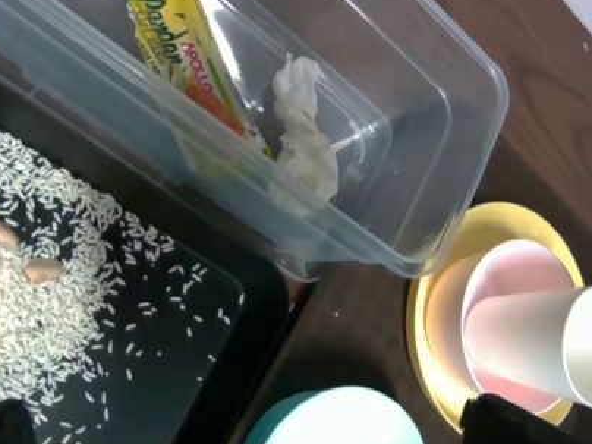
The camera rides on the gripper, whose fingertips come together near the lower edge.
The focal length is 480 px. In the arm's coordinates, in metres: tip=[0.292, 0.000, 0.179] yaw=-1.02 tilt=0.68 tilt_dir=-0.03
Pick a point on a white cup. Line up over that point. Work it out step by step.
White cup: pixel (553, 339)
Where the gripper would land: (106, 343)
Gap right in the picture ≈ 0.252 m
Gap up in the picture ≈ 0.002 m
Picture right, in the arm's axes = (cos(yaw), sin(yaw)) = (cos(-1.02), sin(-1.02)) = (0.523, -0.852)
Picture up, in the arm's axes = (-sin(yaw), cos(yaw)) = (0.852, 0.523)
Move = gap right × picture right + gap up × picture up = 0.252 × (0.523, -0.852) + 0.002 × (0.852, 0.523) = (0.134, -0.214) m
New position = tip + move = (0.292, 0.000) + (0.134, -0.214) = (0.426, -0.214) m
Distance to move = √(0.134² + (-0.214)²) = 0.252 m
Lined up already (within 0.02 m)? 0.252 ≥ 0.02, so no
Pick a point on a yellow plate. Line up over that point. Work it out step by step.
Yellow plate: pixel (497, 222)
Where the gripper would land: (106, 343)
Gap right in the picture ≈ 0.288 m
Gap up in the picture ≈ 0.087 m
Picture right, in the arm's axes = (cos(yaw), sin(yaw)) = (cos(-1.02), sin(-1.02)) = (0.523, -0.852)
Picture up, in the arm's axes = (-sin(yaw), cos(yaw)) = (0.852, 0.523)
Move = gap right × picture right + gap up × picture up = 0.288 × (0.523, -0.852) + 0.087 × (0.852, 0.523) = (0.225, -0.200) m
New position = tip + move = (0.292, 0.000) + (0.225, -0.200) = (0.517, -0.200) m
Distance to move = √(0.225² + (-0.200)²) = 0.301 m
Lined up already (within 0.02 m)? 0.301 ≥ 0.02, so no
